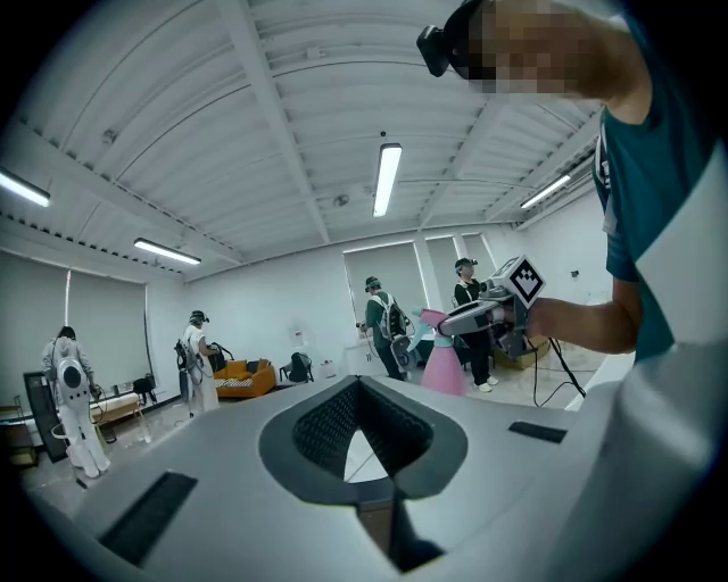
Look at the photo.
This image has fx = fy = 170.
Which is farther from the spot the photo was taken from, the bottle seen at (441, 362) or pixel (231, 240)? Answer in a sentence.
Of the bottle seen at (441, 362) and pixel (231, 240), the more distant from the viewpoint is pixel (231, 240).
Does pixel (369, 234) sit beyond the 1.7 metres mark from the camera?
Yes
Taking depth into account, what's the distance between pixel (430, 164) and the bottle seen at (441, 362)? Answer in a sentence.
Measured in 3D, the distance from pixel (430, 164) to the bottle seen at (441, 362) is 2.66 metres.
Check whether the distance from the camera to pixel (339, 218) is below 1.9 metres.
No
